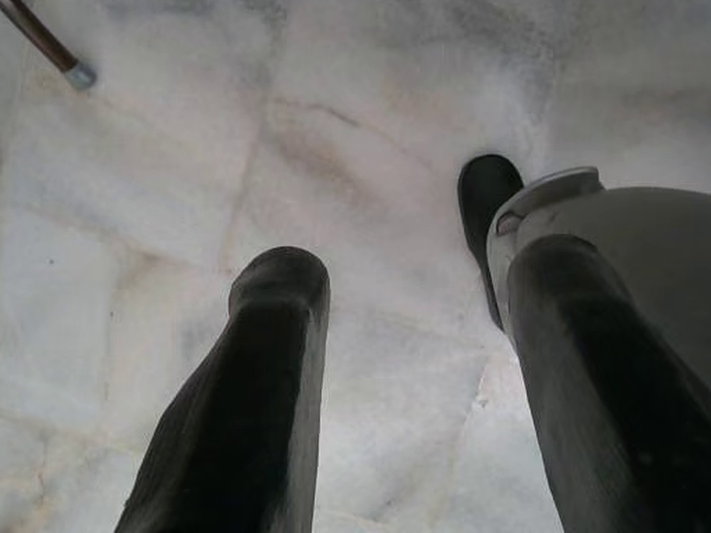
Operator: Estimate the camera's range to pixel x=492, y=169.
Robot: 541 mm
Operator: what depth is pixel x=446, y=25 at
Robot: 533 mm
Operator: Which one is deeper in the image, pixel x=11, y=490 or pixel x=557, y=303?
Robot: Pixel x=11, y=490
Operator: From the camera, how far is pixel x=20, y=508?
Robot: 701 mm
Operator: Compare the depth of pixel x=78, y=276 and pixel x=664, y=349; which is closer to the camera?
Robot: Pixel x=664, y=349
